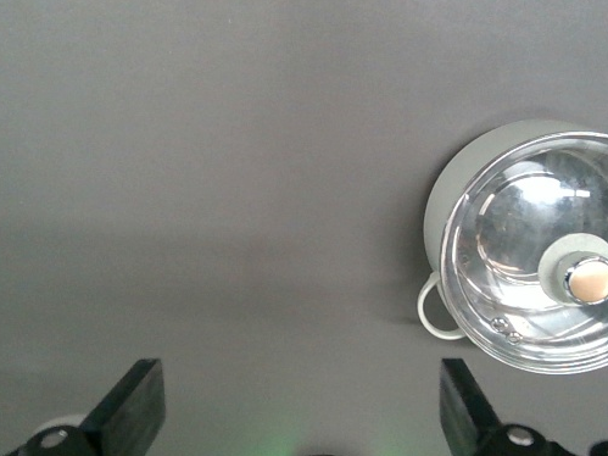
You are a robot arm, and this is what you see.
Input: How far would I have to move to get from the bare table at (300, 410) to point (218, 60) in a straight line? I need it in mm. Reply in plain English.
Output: As the crow flies, the bare table at (300, 410) to point (218, 60) is 483 millimetres.
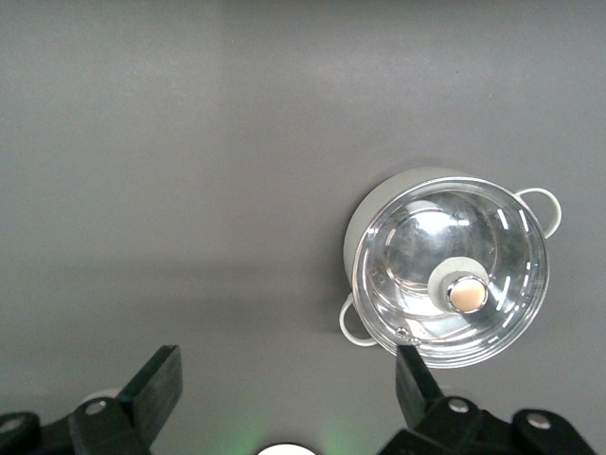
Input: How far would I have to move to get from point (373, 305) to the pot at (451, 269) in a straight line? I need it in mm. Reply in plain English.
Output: As the crow flies, point (373, 305) to the pot at (451, 269) is 112 millimetres.
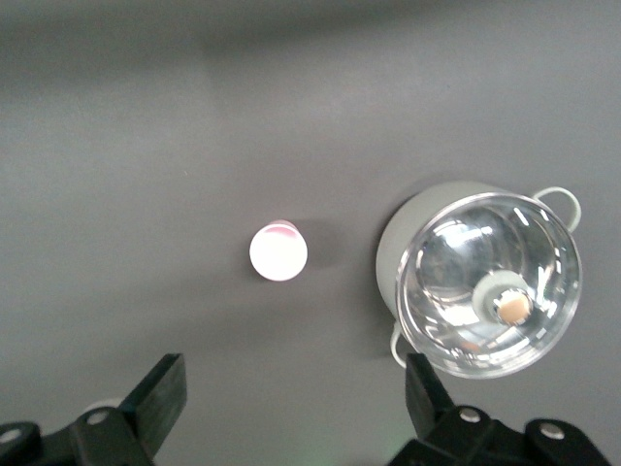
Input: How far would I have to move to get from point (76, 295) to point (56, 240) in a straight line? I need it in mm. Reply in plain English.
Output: As the crow flies, point (76, 295) to point (56, 240) is 91 millimetres.
